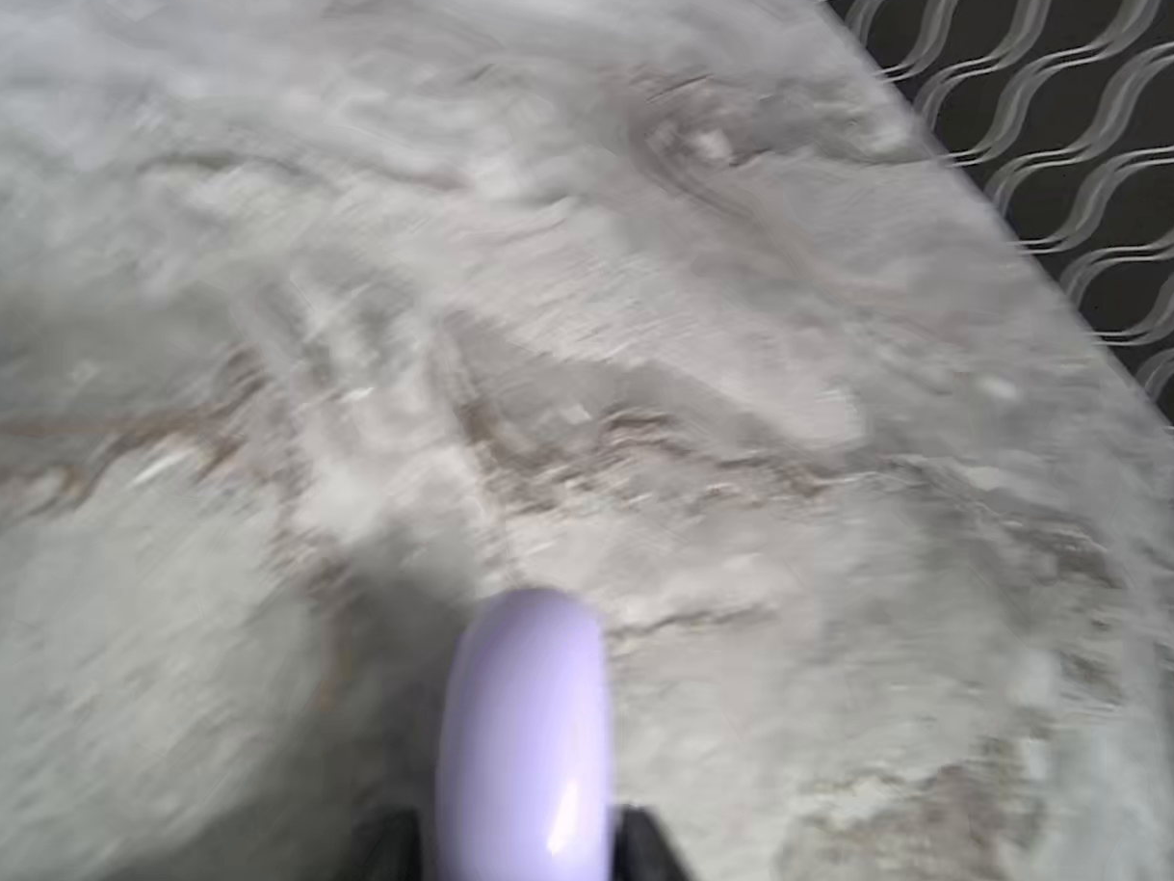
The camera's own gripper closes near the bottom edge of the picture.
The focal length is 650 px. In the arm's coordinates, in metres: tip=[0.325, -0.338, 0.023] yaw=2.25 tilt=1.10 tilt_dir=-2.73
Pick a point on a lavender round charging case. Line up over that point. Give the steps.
Lavender round charging case: at (522, 803)
Spot straight below the gripper: (515, 855)
Error right in the picture ≈ -0.013 m
Error up in the picture ≈ 0.003 m
Picture right, in the arm's axes = (cos(yaw), sin(yaw)) = (cos(2.25), sin(2.25)) = (-0.628, 0.778)
Picture up, in the arm's axes = (-sin(yaw), cos(yaw)) = (-0.778, -0.628)
Move = error right × picture right + error up × picture up = -0.013 × (-0.628, 0.778) + 0.003 × (-0.778, -0.628) = (0.006, -0.012) m
Target = tip + move = (0.325, -0.338) + (0.006, -0.012) = (0.331, -0.350) m
Distance to move = √(0.006² + (-0.012)²) = 0.013 m
Lined up before moving (within 0.02 m)? 0.013 < 0.02, so yes
